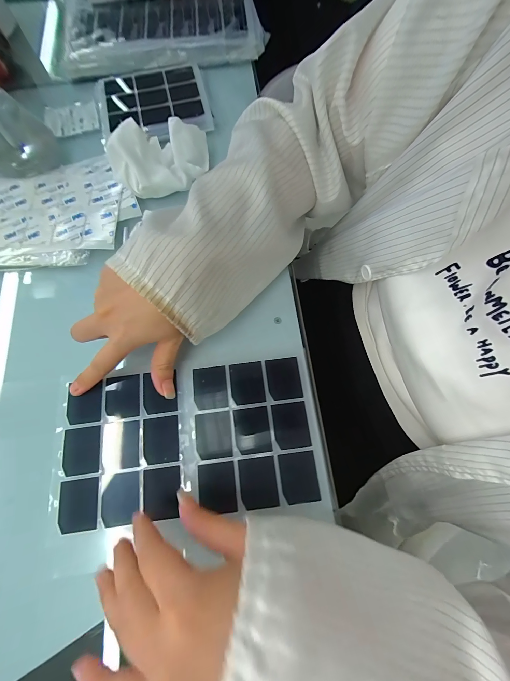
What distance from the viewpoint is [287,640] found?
0.12 meters

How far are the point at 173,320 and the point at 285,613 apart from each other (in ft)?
0.60

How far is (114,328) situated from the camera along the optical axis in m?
0.21

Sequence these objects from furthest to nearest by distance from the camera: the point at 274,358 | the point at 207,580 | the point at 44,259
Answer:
1. the point at 44,259
2. the point at 274,358
3. the point at 207,580

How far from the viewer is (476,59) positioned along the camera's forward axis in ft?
0.55

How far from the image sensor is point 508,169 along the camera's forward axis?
148 millimetres

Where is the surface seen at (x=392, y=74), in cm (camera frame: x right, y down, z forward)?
(10.1, -19.6, 19.2)

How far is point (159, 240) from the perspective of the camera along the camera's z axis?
0.20 meters

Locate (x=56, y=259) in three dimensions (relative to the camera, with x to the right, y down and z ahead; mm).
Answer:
(-220, -89, 290)

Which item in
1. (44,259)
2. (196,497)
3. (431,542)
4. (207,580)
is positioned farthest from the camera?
(431,542)

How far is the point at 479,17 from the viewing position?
15.3 cm

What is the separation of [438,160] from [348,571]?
28.6cm

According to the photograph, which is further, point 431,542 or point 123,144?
point 431,542

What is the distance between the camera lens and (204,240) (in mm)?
201

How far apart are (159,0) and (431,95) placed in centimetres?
50.8

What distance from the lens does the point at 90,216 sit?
303mm

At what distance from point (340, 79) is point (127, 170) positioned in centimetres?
22.8

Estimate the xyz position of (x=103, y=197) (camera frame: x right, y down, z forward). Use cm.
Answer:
(-18.2, -17.2, 31.4)

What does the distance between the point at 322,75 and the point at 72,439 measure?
0.39m

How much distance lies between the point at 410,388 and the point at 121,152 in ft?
1.27

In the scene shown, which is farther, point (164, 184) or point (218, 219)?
point (164, 184)

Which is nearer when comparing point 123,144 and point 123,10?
point 123,144

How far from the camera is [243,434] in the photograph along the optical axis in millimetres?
240
